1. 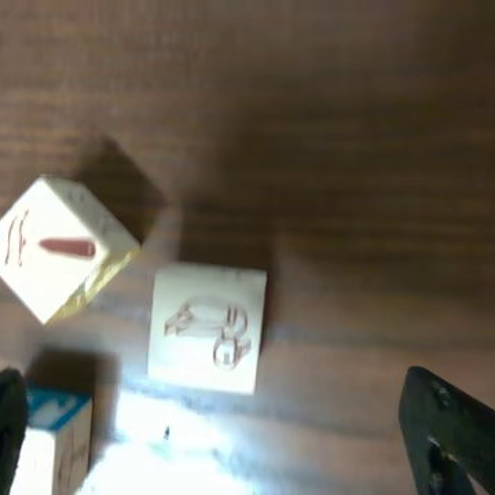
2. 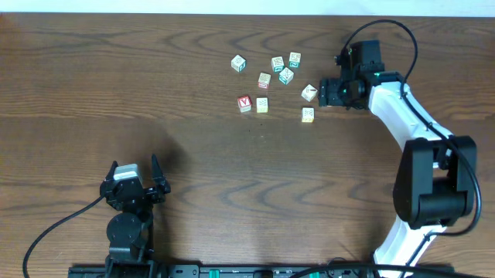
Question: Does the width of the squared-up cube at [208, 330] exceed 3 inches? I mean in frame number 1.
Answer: No

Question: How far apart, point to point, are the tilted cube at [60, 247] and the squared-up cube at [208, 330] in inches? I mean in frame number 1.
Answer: 1.9

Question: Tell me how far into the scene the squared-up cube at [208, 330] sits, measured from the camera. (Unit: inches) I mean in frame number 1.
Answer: 4.8

